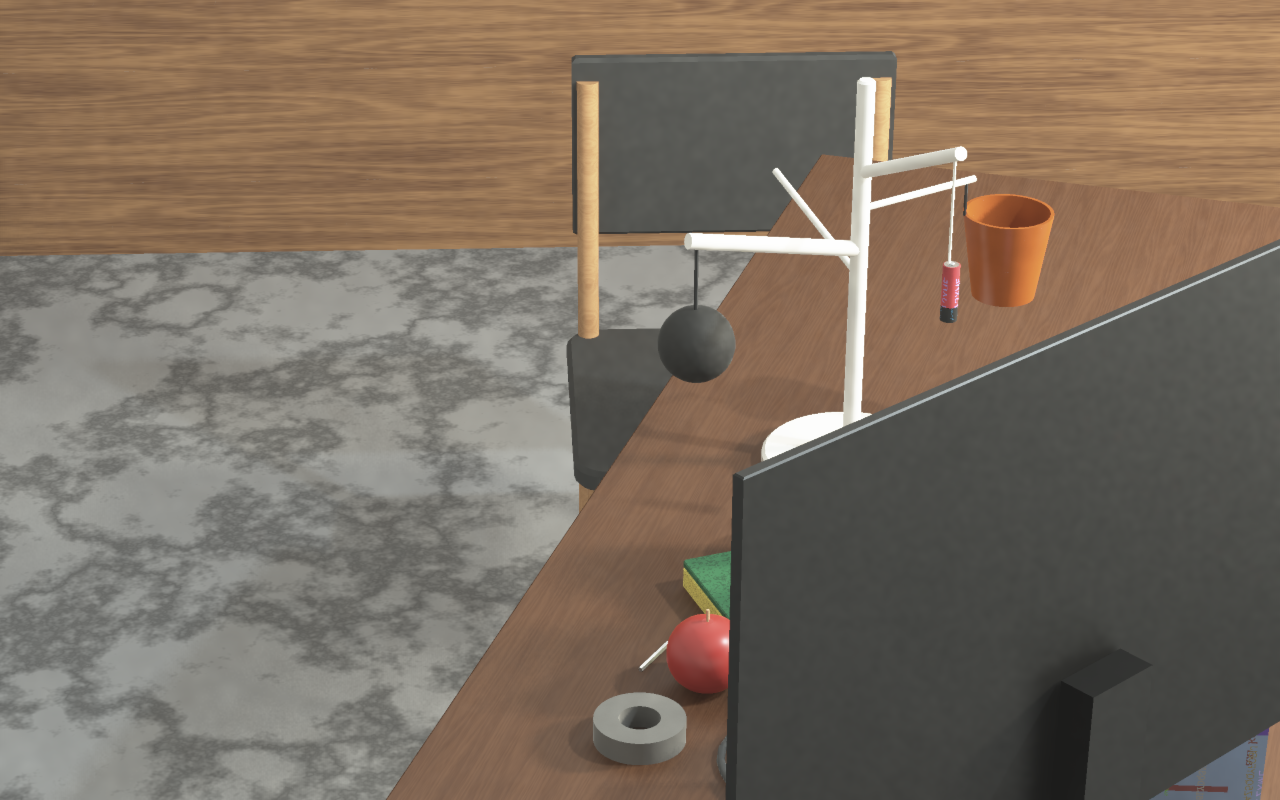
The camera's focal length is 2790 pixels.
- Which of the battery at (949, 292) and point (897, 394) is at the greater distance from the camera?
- Point (897, 394).
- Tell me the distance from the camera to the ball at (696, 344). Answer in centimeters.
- 235 cm.
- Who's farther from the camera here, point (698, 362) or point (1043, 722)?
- Point (698, 362).
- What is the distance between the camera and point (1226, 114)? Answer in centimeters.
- 511 cm.
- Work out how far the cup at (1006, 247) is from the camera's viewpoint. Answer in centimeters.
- 243 cm.
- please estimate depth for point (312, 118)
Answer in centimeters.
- 502 cm.
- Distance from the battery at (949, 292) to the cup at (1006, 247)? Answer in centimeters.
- 17 cm.
